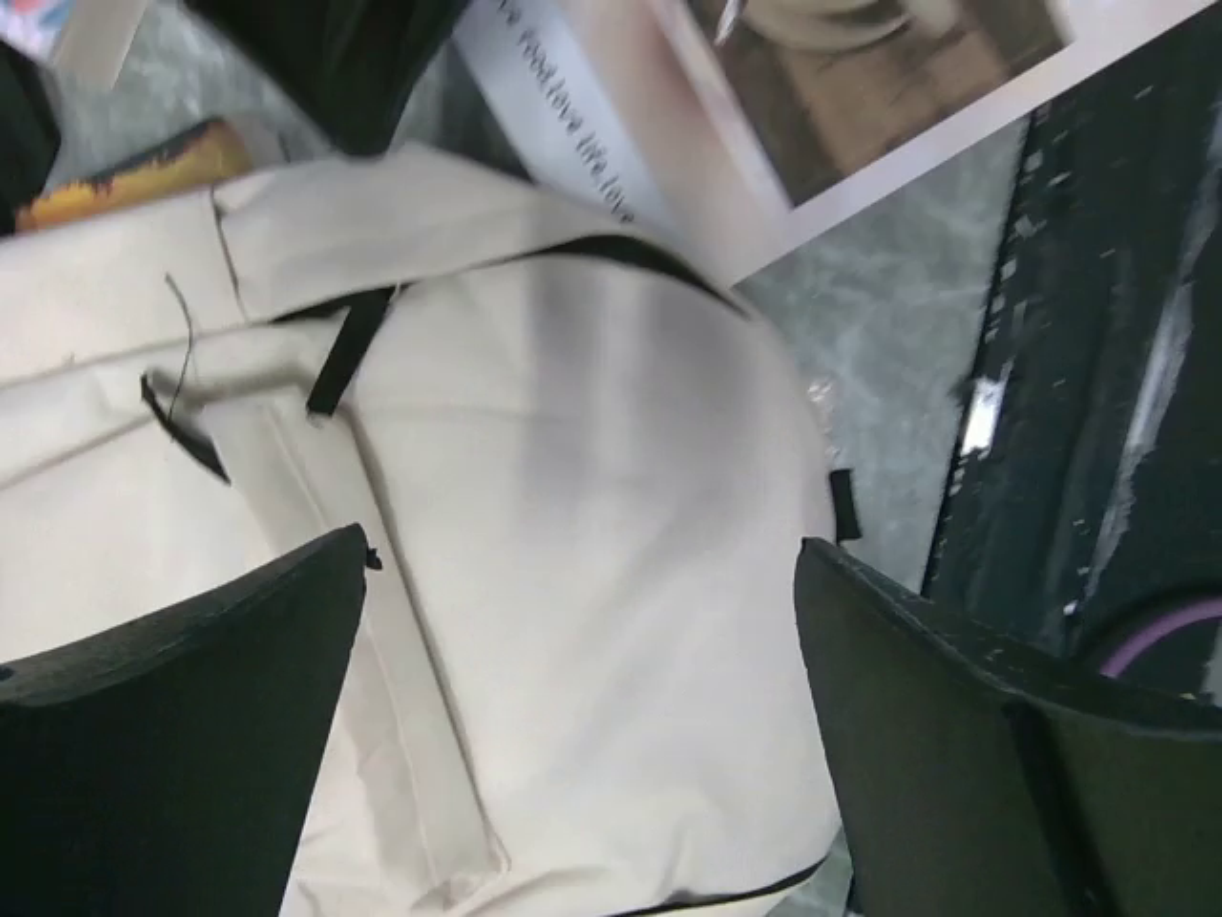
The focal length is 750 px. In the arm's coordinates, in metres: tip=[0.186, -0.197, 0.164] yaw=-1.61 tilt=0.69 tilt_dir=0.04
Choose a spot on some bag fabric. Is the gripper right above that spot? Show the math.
Bag fabric: pixel (569, 447)
Going straight down, the gripper lands at: (615, 455)
Error right in the picture ≈ -0.015 m
Error up in the picture ≈ 0.002 m
Picture right, in the arm's axes = (cos(yaw), sin(yaw)) = (cos(-1.61), sin(-1.61)) = (-0.039, -0.999)
Picture up, in the arm's axes = (-sin(yaw), cos(yaw)) = (0.999, -0.039)
Move = error right × picture right + error up × picture up = -0.015 × (-0.039, -0.999) + 0.002 × (0.999, -0.039) = (0.003, 0.015) m
Goal = tip + move = (0.186, -0.197) + (0.003, 0.015) = (0.189, -0.182) m
Distance to move = √(0.003² + 0.015²) = 0.015 m
Lined up (within 0.02 m)? 0.015 < 0.02, so yes
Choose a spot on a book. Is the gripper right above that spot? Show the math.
Book: pixel (736, 125)
Going straight down, the gripper lands at: (615, 455)
Error right in the picture ≈ 0.037 m
Error up in the picture ≈ 0.107 m
Picture right, in the arm's axes = (cos(yaw), sin(yaw)) = (cos(-1.61), sin(-1.61)) = (-0.039, -0.999)
Picture up, in the arm's axes = (-sin(yaw), cos(yaw)) = (0.999, -0.039)
Move = error right × picture right + error up × picture up = 0.037 × (-0.039, -0.999) + 0.107 × (0.999, -0.039) = (0.105, -0.041) m
Goal = tip + move = (0.186, -0.197) + (0.105, -0.041) = (0.291, -0.238) m
Distance to move = √(0.105² + (-0.041)²) = 0.113 m
Lined up (within 0.02 m)? 0.113 ≥ 0.02, so no
